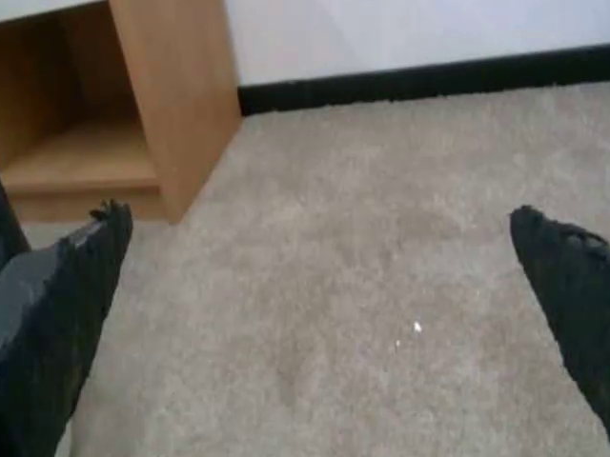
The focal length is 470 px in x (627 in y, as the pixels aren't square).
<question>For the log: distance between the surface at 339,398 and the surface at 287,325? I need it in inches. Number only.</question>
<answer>4.3</answer>
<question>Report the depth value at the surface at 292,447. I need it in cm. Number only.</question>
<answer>43.5</answer>
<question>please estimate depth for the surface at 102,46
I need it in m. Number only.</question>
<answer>0.987</answer>
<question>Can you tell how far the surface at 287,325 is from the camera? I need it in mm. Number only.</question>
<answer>548</answer>
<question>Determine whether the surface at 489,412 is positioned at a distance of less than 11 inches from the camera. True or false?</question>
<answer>False</answer>
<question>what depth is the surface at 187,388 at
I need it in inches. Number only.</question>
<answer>19.9</answer>
